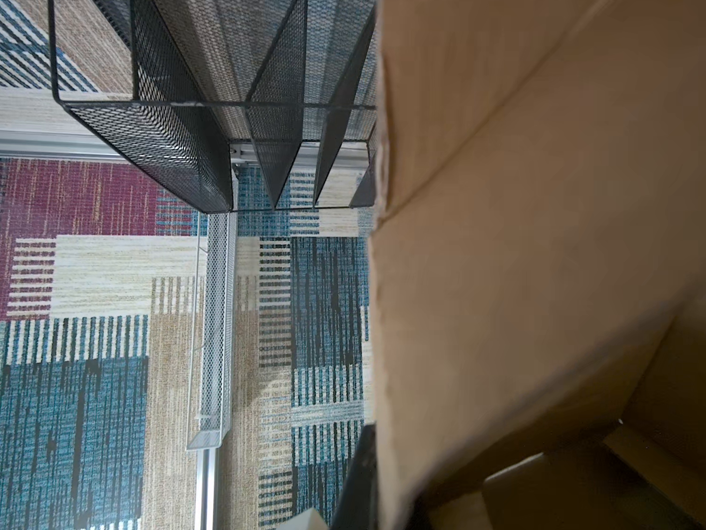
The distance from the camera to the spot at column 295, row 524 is 14 cm.
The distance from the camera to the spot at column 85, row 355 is 60 cm.
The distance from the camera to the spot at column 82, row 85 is 48 cm.
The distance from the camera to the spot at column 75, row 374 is 60 cm.
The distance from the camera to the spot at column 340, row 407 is 64 cm.
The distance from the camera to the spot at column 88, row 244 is 63 cm.
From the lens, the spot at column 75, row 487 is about 57 cm away.
